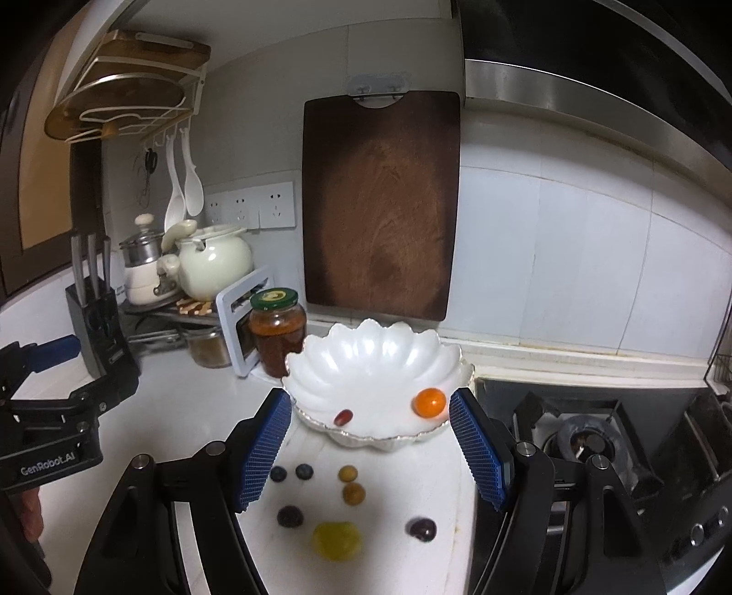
Relative to the camera, pixel (525, 347) is deeper than pixel (400, 85) by 5.4 inches.
Relative to the camera, pixel (185, 343) is deeper than pixel (141, 267) by 6.1 inches.
The camera depth at pixel (358, 138) is 15.5 inches.
Pixel (215, 313) sits 17.3 inches from the camera.
Pixel (376, 85) appears at a camera distance of 14.3 inches.
